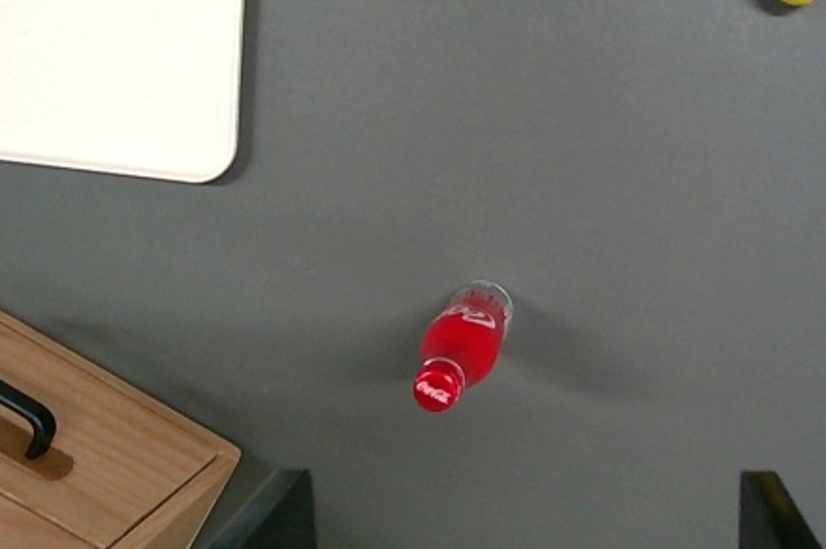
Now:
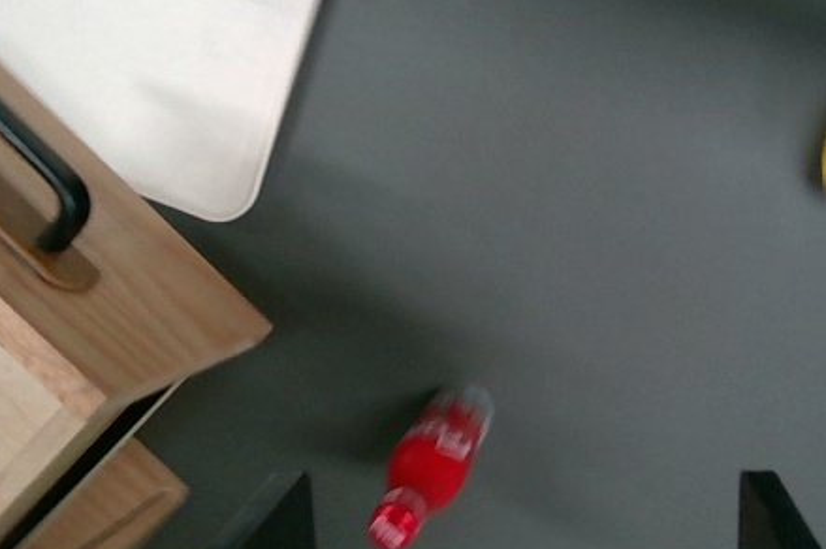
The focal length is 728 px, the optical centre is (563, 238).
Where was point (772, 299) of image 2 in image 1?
[751, 125]
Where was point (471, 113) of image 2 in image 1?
[420, 16]
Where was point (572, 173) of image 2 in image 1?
[531, 50]
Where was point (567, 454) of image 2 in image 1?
[592, 324]
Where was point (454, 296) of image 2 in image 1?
[447, 197]
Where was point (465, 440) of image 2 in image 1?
[490, 317]
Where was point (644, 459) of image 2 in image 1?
[666, 311]
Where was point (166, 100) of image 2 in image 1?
[126, 77]
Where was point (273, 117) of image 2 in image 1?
[233, 67]
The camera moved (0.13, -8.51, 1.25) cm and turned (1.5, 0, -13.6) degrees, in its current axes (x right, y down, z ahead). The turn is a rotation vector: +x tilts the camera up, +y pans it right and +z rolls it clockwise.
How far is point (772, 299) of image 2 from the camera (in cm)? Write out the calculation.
In image 1: (751, 125)
Lens distortion: small
Corrected for the turn = (751, 125) rotated by (-1.5, 0, 13.6) degrees = (769, 191)
Shift in y = 191 − 299 = -108 px
Pixels from centre = 191 − 238 = -47 px
Depth = (focal length × move down − pixels from centre × move ahead) / shift = (728 × (-8.51) − (-47) × 1.25) / (-108) = (-6195.28 − (-58.75)) / (-108) = -6136.53 / (-108) = 56.8 cm
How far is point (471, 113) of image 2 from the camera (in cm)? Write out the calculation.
In image 1: (420, 16)
Lens distortion: small
Corrected for the turn = (420, 16) rotated by (-1.5, 0, 13.6) degrees = (475, 9)
Shift in y = 9 − 113 = -104 px
Pixels from centre = 9 − 238 = -229 px
Depth = (focal length × move down − pixels from centre × move ahead) / shift = (728 × (-8.51) − (-229) × 1.25) / (-104) = (-6195.28 − (-286.25)) / (-104) = -5909.03 / (-104) = 56.8 cm
